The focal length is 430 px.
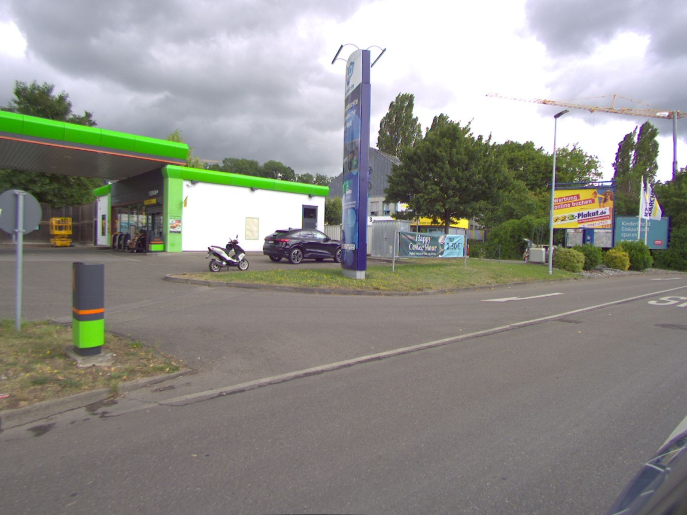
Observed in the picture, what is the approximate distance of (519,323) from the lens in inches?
362

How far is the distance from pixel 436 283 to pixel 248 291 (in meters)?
6.75

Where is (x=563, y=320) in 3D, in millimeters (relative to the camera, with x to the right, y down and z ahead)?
(4873, 1342, 9838)

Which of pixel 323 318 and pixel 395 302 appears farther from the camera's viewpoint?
pixel 395 302

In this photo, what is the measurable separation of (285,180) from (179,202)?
6.59 m

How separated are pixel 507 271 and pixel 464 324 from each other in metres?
11.7

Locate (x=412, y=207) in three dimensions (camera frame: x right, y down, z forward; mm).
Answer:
(4020, -2864, 25380)

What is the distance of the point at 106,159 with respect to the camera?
20390 mm

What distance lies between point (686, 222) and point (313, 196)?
31.7 metres

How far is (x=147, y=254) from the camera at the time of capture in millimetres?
20021

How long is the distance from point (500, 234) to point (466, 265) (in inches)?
1112

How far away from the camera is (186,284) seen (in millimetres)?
11468

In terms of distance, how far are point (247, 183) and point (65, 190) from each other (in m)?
21.3

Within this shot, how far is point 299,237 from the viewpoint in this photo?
19.7 m

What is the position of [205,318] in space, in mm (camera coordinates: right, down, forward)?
(-2551, 1080, 7696)

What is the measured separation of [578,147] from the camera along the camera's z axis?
64.9m

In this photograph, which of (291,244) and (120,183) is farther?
(120,183)

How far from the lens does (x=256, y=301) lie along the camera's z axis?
9742 mm

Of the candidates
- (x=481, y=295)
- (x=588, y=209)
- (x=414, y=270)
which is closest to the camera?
(x=481, y=295)

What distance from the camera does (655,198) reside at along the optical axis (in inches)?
1427

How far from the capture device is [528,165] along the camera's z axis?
63467 mm

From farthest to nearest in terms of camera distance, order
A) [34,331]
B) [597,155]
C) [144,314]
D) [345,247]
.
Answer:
[597,155] > [345,247] > [144,314] > [34,331]
